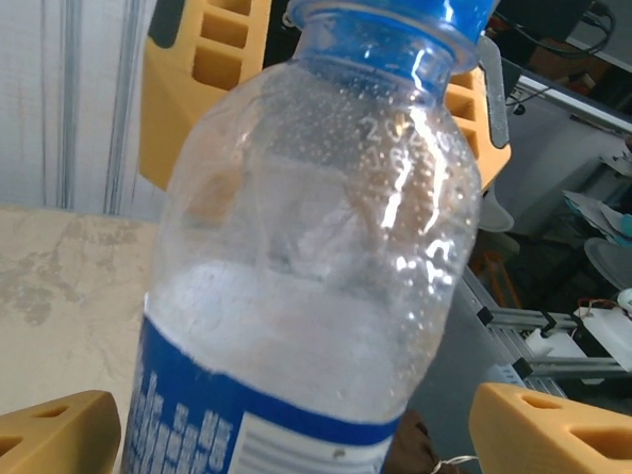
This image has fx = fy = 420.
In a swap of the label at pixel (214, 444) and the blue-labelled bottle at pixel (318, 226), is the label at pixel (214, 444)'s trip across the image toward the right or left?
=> Right
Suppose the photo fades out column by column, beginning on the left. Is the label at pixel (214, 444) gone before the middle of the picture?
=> Yes
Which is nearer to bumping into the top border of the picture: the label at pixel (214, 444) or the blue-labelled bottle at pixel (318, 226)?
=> The blue-labelled bottle
